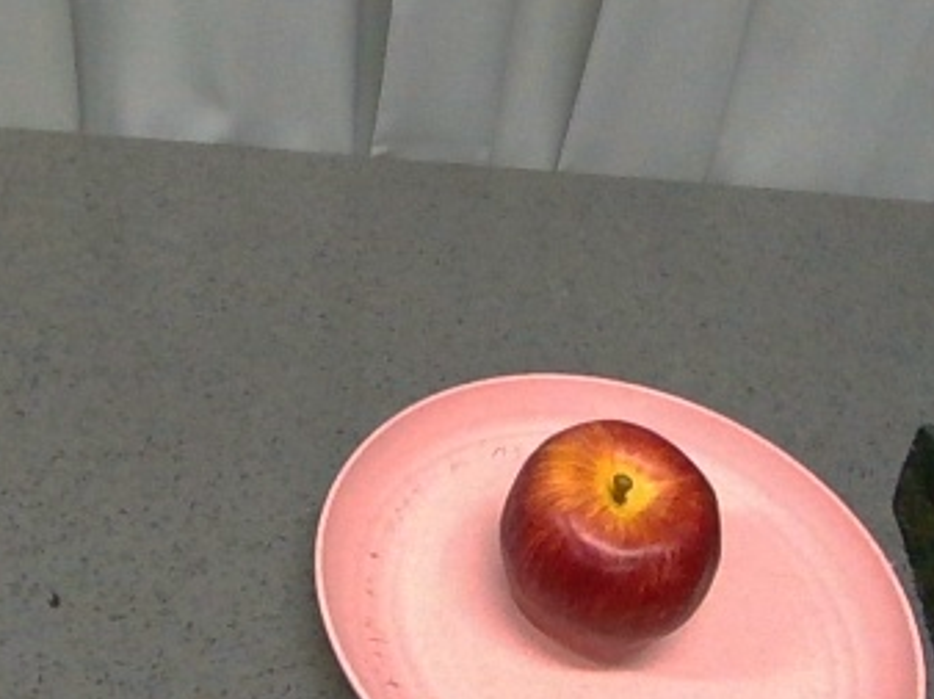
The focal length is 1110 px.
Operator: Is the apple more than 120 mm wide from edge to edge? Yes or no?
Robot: No
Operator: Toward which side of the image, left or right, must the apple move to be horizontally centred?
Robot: left
